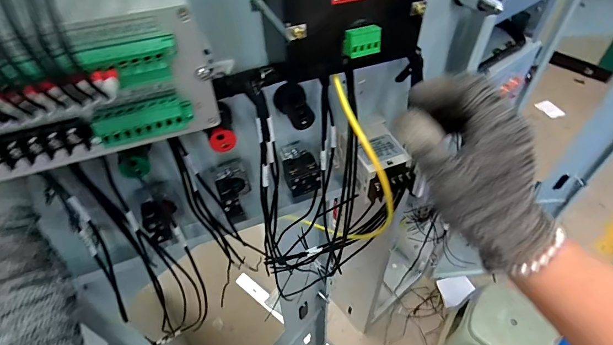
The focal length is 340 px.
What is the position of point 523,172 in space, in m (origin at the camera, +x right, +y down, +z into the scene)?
(0.134, 0.000, 0.212)

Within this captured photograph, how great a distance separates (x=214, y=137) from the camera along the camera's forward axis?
260 mm

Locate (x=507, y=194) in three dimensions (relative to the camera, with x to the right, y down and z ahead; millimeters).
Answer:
(123, 14, 211)

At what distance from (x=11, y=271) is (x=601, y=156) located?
1.60 m

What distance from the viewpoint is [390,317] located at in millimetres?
1794

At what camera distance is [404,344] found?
175.4cm

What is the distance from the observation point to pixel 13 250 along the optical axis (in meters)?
0.19

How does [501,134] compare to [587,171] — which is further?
[587,171]

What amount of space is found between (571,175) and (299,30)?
1.57 metres

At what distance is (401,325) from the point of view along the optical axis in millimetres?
1774

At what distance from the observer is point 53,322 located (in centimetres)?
18.7

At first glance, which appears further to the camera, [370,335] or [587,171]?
[370,335]

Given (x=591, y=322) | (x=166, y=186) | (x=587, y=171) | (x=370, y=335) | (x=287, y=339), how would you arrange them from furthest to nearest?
(x=370, y=335) > (x=587, y=171) > (x=287, y=339) > (x=166, y=186) > (x=591, y=322)

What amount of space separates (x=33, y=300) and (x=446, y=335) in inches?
67.25

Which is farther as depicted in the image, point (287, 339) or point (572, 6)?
point (287, 339)

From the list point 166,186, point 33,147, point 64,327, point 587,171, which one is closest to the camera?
point 33,147

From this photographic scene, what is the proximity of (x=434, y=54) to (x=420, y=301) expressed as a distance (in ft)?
5.49

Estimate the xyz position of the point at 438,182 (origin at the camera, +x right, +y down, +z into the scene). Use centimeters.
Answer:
(8.5, 0.6, 22.1)

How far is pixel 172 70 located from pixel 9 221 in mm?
129

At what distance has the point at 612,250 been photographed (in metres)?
1.85

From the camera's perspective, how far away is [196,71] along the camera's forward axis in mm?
176

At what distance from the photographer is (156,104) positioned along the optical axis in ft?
0.57

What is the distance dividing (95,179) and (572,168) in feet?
5.33
